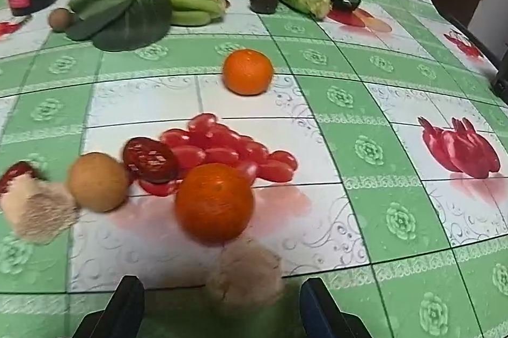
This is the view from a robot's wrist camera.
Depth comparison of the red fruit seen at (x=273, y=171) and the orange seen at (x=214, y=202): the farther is the red fruit.
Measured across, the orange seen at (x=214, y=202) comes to 31 mm.
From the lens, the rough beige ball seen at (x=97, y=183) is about 131 mm away.
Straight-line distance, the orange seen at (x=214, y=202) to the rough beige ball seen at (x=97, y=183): 50 mm.
